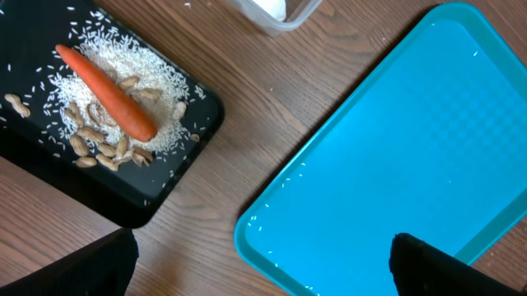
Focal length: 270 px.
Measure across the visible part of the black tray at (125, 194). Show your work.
Physical span ~ 18.8 cm
Edge pixels: (29, 171), (132, 33)
Span in the image = sqrt((132 - 29)**2 + (171 - 33)**2) = 172 px
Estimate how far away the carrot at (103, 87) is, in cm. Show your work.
Physical span ~ 13.5 cm
Edge pixels: (63, 45), (151, 139)
Span in the image = sqrt((151 - 63)**2 + (139 - 45)**2) = 129 px
Depth = focal length * physical span / span in the image = 270 * 13.5 / 129 = 28.3 cm
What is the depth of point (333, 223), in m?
0.360
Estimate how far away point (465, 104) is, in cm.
34.1
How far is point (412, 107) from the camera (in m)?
0.336
